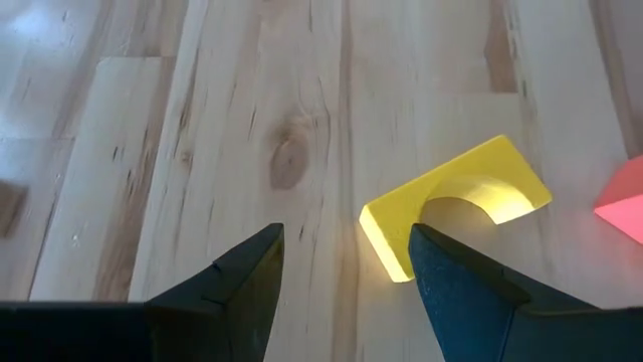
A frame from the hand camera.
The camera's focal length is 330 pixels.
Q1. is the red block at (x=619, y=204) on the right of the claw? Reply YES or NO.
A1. YES

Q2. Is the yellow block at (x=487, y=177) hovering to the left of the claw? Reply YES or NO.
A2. NO

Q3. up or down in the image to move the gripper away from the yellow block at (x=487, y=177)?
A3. down

